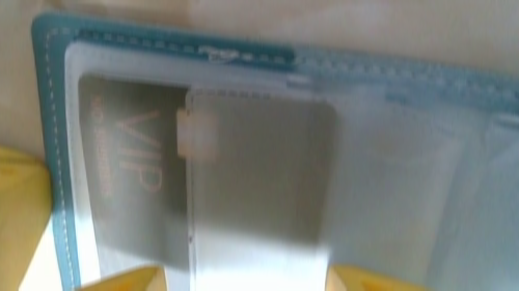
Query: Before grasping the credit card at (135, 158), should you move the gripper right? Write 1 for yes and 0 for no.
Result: 0
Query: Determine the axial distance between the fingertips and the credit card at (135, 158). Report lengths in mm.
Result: 11
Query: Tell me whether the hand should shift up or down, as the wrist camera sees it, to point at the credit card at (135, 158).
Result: up
